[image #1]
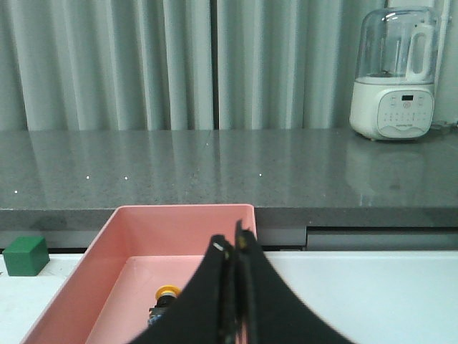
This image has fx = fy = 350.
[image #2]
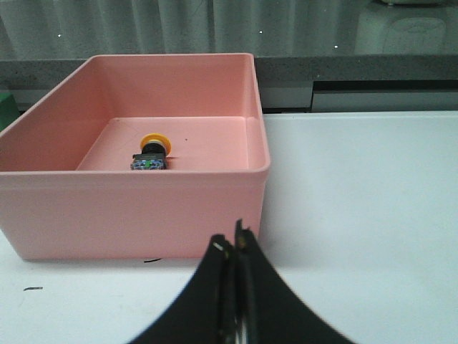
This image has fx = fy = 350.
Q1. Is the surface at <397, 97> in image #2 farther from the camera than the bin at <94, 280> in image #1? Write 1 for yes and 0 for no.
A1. 1

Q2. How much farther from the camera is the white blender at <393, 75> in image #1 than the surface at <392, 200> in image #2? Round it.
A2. 0.60 m

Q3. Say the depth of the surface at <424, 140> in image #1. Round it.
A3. approximately 1.03 m

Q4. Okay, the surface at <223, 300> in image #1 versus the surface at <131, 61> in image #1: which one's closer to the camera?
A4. the surface at <223, 300> in image #1

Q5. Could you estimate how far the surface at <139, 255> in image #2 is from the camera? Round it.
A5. approximately 0.32 m

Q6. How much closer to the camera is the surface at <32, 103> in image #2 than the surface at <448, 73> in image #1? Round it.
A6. 0.54 m

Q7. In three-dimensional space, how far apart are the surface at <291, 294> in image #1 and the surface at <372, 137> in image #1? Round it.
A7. approximately 1.04 m

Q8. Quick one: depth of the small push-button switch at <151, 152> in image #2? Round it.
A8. approximately 0.42 m

